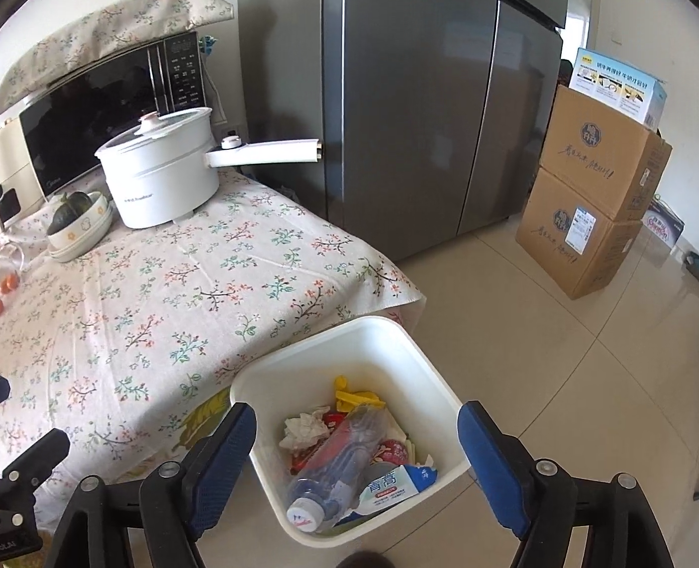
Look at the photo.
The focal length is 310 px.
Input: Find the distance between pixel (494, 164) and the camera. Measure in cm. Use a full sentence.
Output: From where the picture was taken, pixel (494, 164) is about 80.8 centimetres away.
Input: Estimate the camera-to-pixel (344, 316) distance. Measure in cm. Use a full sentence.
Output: From the lens, pixel (344, 316) is about 40.5 centimetres away.
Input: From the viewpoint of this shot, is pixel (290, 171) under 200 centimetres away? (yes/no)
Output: Yes
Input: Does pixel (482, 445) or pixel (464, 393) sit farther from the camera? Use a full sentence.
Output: Between pixel (482, 445) and pixel (464, 393), the one lying at greater depth is pixel (464, 393).
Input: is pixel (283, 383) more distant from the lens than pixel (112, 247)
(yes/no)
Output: No
